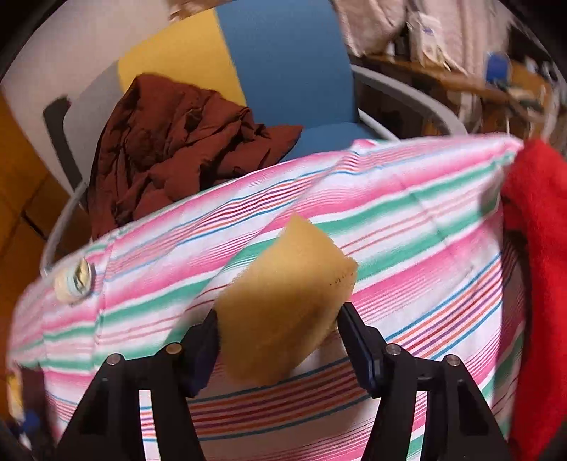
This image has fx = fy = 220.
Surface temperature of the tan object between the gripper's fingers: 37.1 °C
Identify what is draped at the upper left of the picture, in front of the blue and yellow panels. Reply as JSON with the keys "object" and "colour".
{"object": "crumpled cloth or garment", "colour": "dark reddish brown"}
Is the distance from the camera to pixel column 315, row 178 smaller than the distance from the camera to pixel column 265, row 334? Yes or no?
no
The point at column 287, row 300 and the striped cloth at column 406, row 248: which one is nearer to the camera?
The point at column 287, row 300 is nearer the lens.
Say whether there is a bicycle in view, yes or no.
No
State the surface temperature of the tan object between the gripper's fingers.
37.1 °C
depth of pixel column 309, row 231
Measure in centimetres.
Looks like 10.9 cm.
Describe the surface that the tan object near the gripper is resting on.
A multicoloured striped cloth
